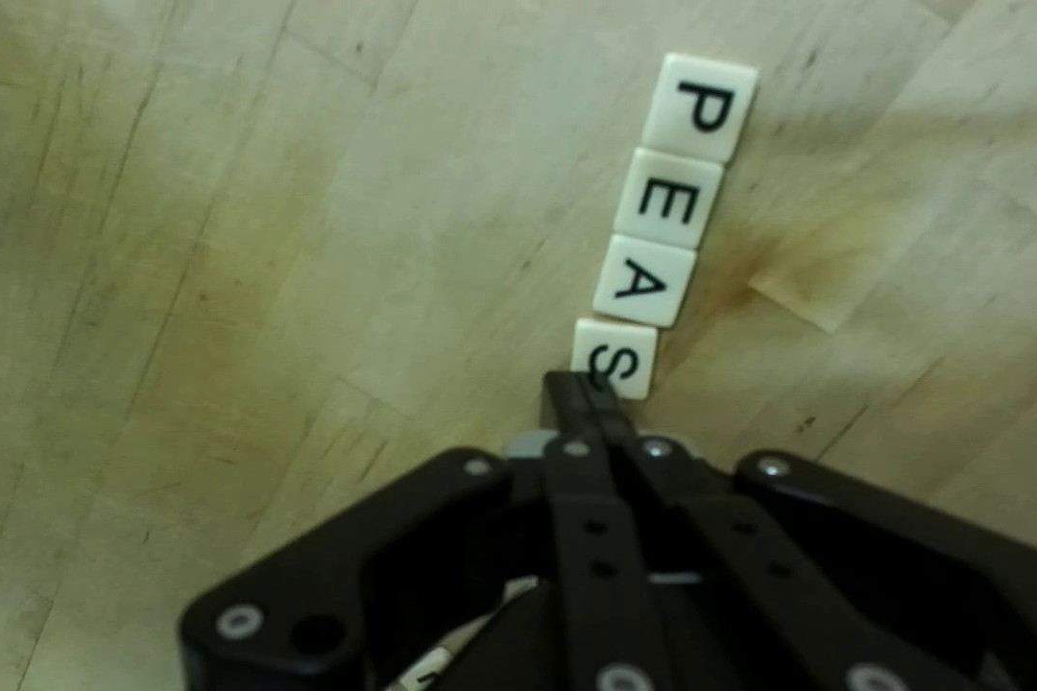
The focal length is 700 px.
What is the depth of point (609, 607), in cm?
8.0
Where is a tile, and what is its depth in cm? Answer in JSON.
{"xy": [672, 183], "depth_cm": 15.0}
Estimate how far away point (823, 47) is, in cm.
13.9
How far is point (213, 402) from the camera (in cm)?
19.4
